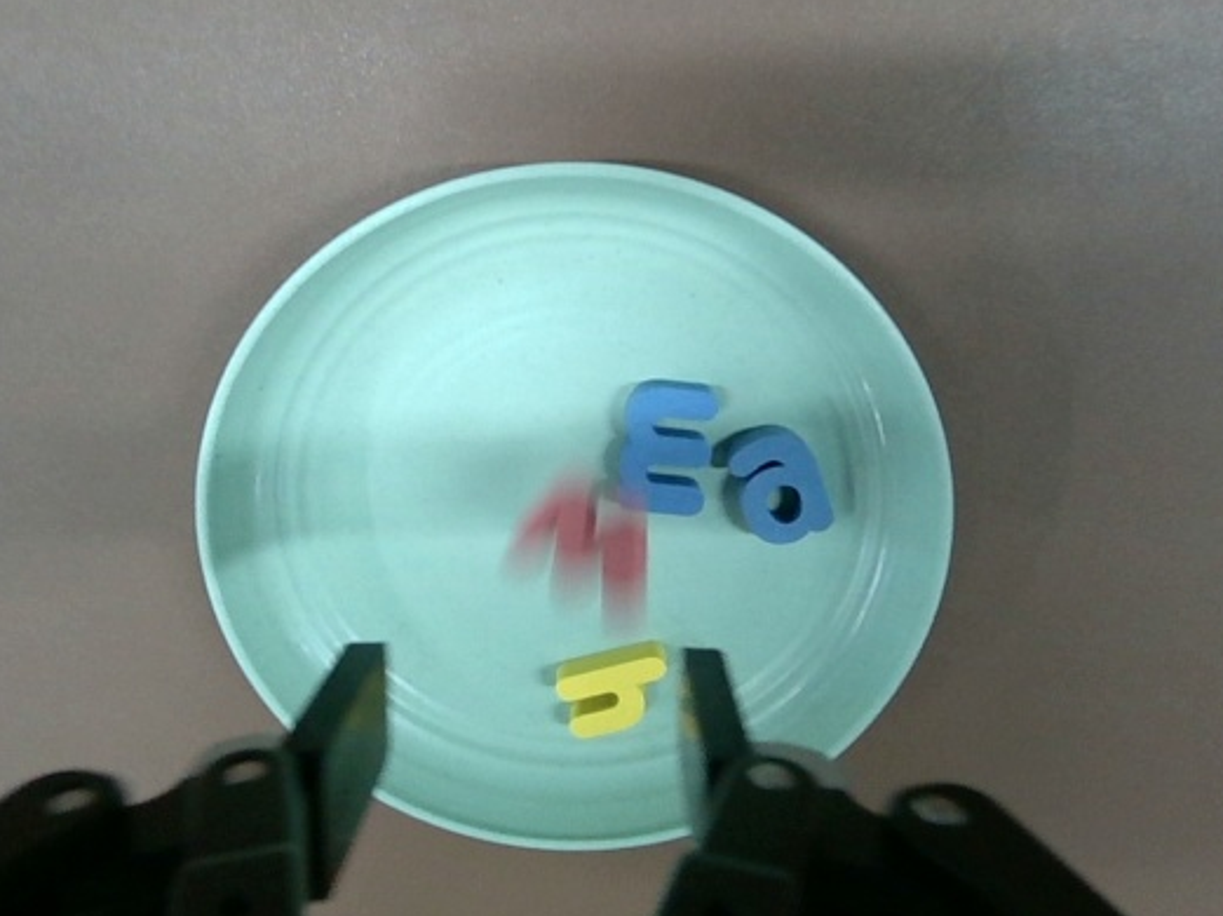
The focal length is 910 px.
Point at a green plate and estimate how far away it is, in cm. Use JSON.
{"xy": [449, 360], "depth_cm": 24.9}
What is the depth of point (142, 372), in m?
0.256
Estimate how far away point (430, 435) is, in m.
0.256
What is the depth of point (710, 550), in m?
0.266
